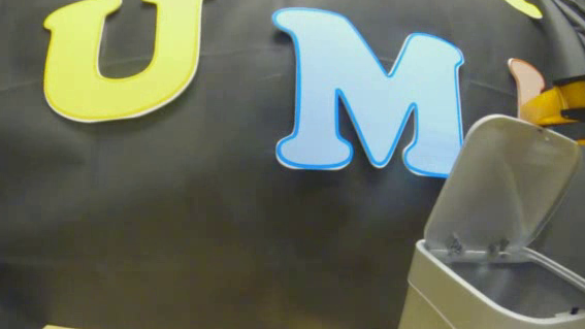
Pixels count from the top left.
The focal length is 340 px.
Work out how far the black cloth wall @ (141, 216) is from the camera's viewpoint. 52 cm
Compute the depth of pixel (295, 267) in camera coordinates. 55 cm
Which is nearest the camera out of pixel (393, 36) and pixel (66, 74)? pixel (66, 74)
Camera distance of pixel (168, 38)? 53 cm
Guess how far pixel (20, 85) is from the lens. 49 cm
